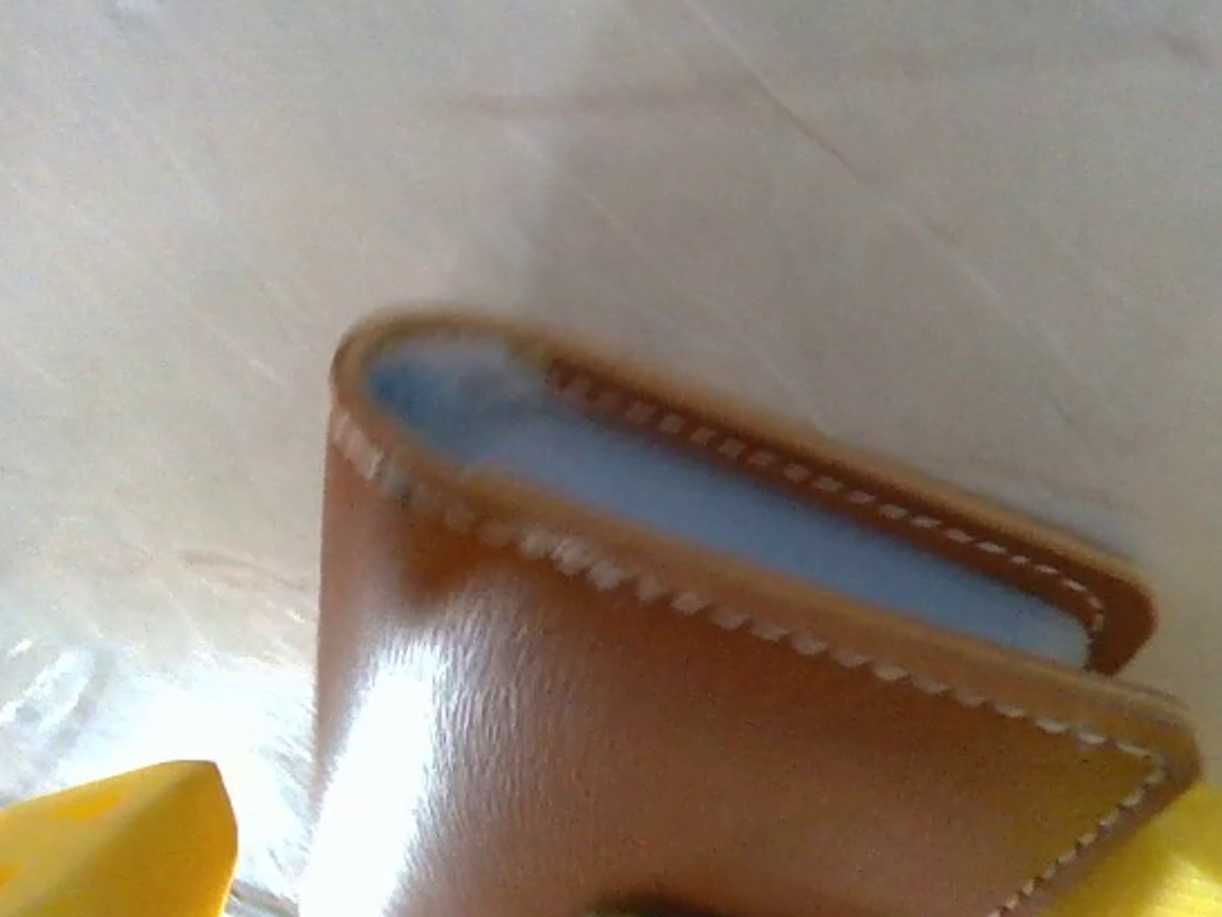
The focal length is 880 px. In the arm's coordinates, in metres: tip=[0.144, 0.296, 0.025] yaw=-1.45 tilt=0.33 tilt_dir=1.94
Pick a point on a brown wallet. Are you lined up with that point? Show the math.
Brown wallet: pixel (729, 736)
Going straight down, the gripper lands at: (620, 801)
Gap right in the image: about 0.012 m
Gap up in the image: about 0.024 m
Image right, in the arm's axes = (cos(yaw), sin(yaw)) = (cos(-1.45), sin(-1.45)) = (0.121, -0.993)
Image up, in the arm's axes = (-sin(yaw), cos(yaw)) = (0.993, 0.121)
Move = gap right * image right + gap up * image up = 0.012 * (0.121, -0.993) + 0.024 * (0.993, 0.121) = (0.025, -0.009) m
Goal = tip + move = (0.144, 0.296) + (0.025, -0.009) = (0.169, 0.287) m
Length of the move = sqrt(0.025^2 + (-0.009)^2) = 0.027 m
Lined up (within 0.02 m)? 0.027 >= 0.02, so no
